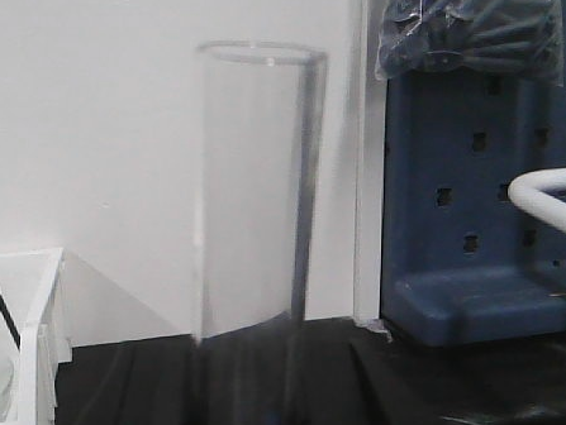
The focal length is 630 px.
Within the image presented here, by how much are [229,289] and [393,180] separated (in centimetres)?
57.9

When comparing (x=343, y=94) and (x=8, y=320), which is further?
(x=343, y=94)

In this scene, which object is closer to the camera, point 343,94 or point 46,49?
point 46,49

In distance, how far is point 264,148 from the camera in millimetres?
94

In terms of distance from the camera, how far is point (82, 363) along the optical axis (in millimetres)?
621

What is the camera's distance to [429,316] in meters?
0.617

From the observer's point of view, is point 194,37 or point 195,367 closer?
point 195,367

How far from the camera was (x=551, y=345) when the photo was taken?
2.130 ft

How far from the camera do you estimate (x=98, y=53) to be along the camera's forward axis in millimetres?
583

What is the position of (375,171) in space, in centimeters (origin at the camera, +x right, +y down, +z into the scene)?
(9.6, -4.3, 66.7)

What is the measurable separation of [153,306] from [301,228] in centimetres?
59.1

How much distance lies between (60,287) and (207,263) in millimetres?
546

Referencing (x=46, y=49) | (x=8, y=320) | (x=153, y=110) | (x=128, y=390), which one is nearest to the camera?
(x=128, y=390)

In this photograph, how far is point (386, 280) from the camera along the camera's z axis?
69.2cm

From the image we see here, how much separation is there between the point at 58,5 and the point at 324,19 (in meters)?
0.252

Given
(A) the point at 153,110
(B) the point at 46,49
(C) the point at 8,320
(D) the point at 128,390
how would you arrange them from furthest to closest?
1. (A) the point at 153,110
2. (B) the point at 46,49
3. (C) the point at 8,320
4. (D) the point at 128,390

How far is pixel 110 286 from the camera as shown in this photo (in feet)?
2.122

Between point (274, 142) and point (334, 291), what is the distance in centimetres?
62.8

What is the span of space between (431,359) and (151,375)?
56.6 centimetres

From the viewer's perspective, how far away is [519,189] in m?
0.518

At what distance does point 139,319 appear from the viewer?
0.665 m

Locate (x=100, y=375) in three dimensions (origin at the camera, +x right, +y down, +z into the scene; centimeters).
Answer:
(-17.7, 15.9, 60.1)

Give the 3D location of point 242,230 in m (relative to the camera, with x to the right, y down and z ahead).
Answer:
(-0.006, 0.003, 0.097)
